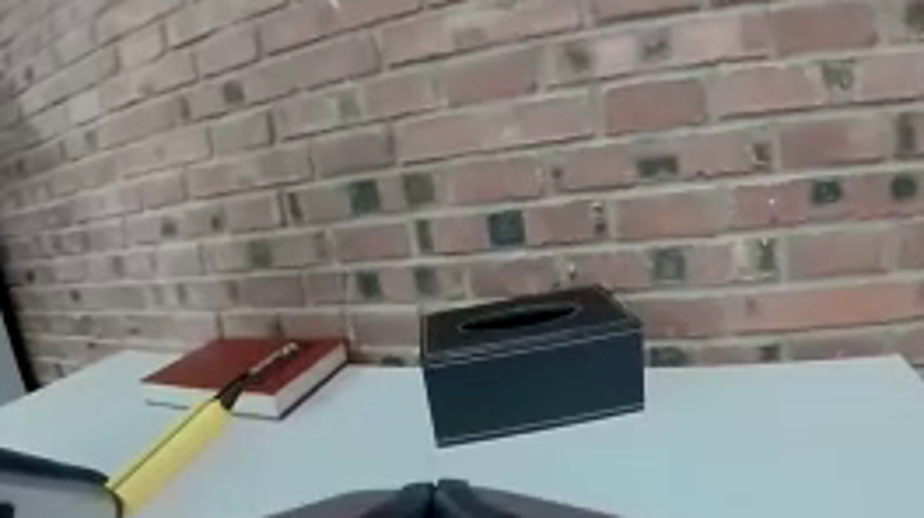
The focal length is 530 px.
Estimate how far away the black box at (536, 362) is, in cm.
47.0
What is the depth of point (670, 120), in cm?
50.9
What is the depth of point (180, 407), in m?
0.621
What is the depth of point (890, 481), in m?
0.287
